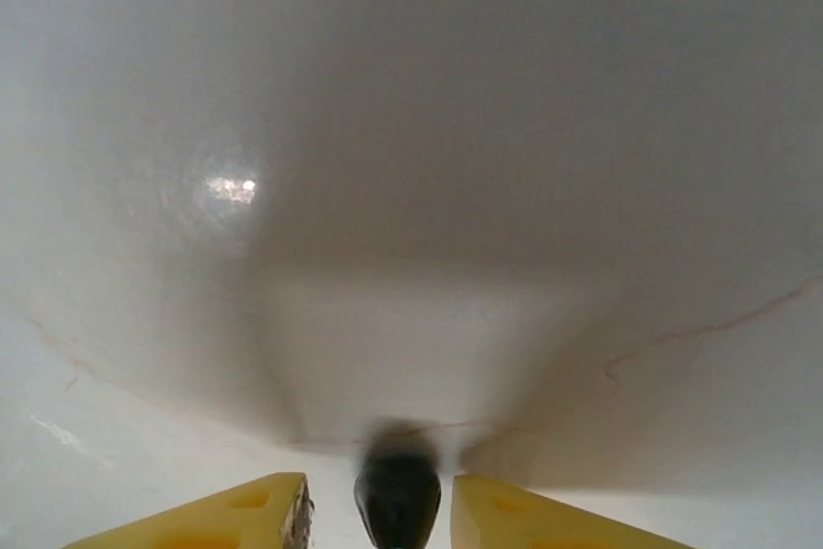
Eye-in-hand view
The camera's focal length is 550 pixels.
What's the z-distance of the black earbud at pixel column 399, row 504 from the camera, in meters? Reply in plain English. About 0.09 metres.
